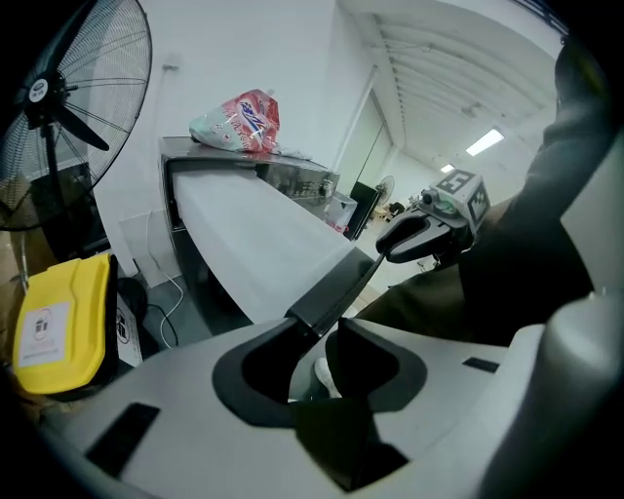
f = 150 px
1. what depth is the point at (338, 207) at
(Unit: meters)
1.697m
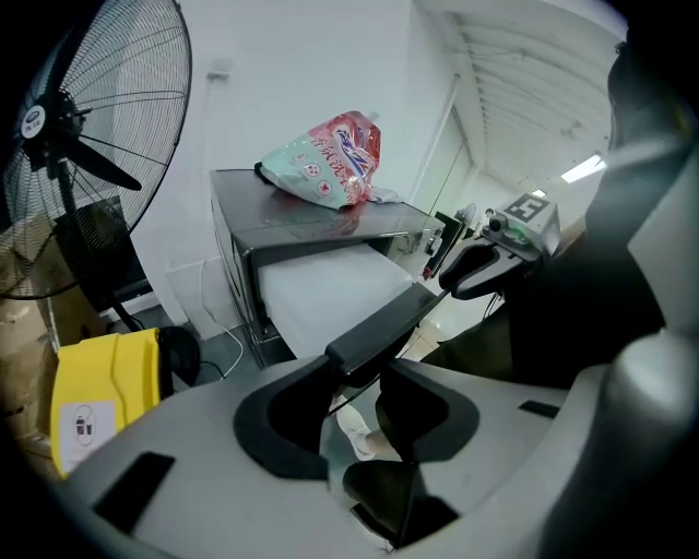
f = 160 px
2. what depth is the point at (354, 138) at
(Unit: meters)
0.282m
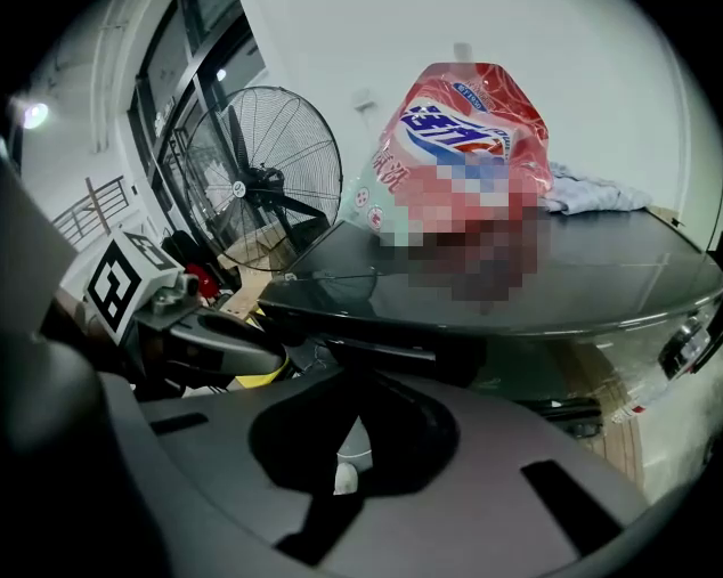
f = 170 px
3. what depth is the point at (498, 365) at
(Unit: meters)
0.081m
